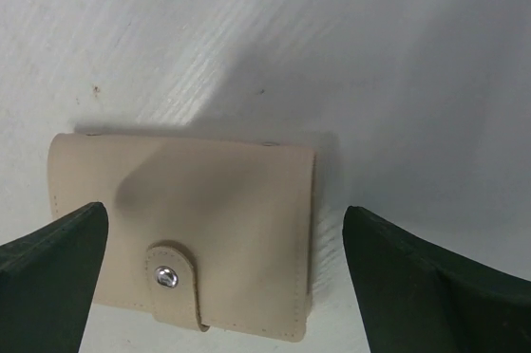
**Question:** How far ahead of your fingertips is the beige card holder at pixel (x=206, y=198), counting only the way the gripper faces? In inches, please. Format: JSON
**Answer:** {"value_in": 0.3}

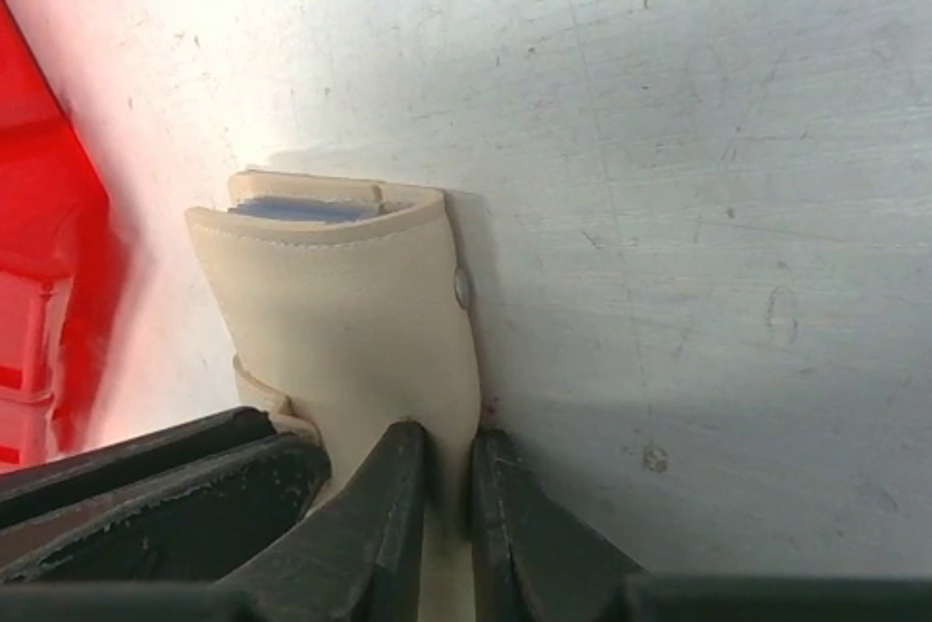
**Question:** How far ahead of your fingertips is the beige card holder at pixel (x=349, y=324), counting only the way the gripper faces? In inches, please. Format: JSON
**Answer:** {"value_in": 0.6}

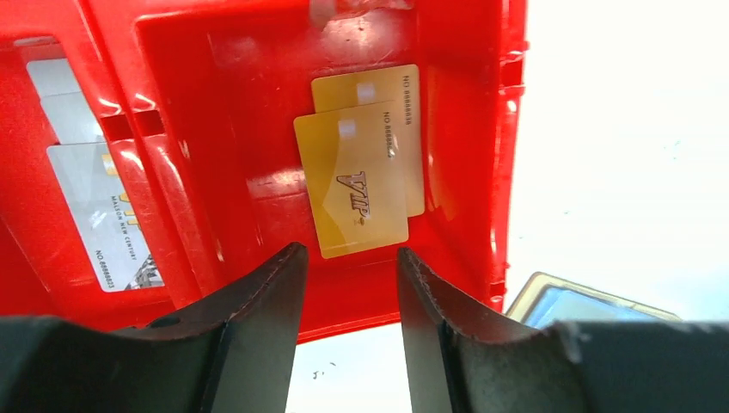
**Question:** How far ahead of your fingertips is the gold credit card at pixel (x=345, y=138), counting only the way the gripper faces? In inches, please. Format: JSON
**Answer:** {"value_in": 2.7}

